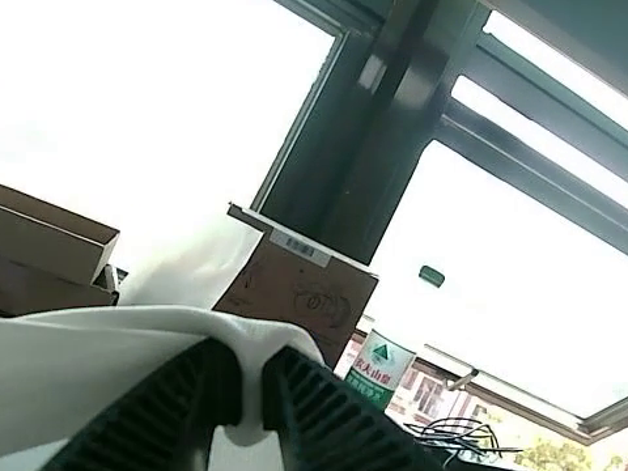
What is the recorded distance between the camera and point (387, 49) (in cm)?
80.2

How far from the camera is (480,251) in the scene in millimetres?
1027

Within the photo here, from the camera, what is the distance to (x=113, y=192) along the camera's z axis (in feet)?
2.772

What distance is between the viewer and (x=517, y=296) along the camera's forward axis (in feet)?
3.506

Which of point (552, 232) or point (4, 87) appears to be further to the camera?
point (552, 232)

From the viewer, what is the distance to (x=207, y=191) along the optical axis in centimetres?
86.8

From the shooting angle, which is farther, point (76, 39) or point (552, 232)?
point (552, 232)

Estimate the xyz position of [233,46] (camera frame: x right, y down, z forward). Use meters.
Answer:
(-0.112, -0.263, 0.830)

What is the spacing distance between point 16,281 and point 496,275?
0.781 metres

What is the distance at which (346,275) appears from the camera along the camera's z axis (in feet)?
2.382

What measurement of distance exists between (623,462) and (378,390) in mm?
657

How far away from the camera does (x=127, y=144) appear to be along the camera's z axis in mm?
840

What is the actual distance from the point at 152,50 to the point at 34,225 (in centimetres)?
37.7

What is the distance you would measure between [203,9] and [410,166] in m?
0.352

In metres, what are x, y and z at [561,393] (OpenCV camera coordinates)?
(0.465, 0.297, 1.155)

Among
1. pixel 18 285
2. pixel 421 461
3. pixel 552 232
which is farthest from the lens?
pixel 552 232

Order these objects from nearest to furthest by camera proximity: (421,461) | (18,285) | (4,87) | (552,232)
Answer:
(421,461) < (18,285) < (4,87) < (552,232)

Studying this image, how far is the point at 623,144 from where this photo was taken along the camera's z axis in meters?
0.958

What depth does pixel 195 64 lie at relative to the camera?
830 millimetres

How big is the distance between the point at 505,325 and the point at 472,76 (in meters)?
0.449

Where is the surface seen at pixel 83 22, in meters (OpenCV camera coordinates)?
(-0.311, -0.287, 0.791)

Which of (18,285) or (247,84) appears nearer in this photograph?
(18,285)

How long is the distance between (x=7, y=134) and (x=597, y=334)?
104.2 centimetres
